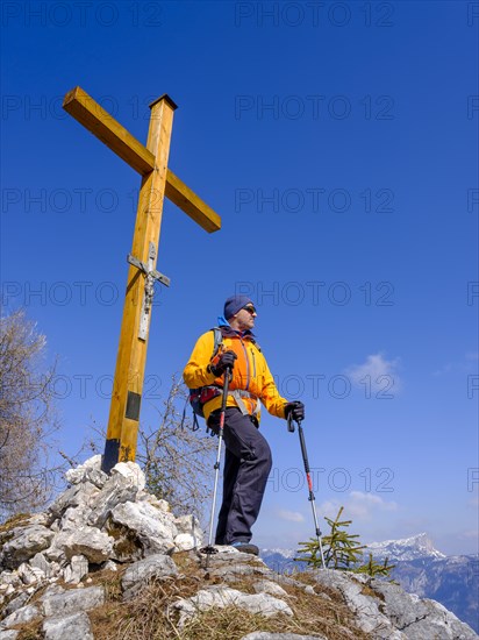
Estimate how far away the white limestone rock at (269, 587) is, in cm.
389.6
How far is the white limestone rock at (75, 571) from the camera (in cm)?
437.9
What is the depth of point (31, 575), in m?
4.543
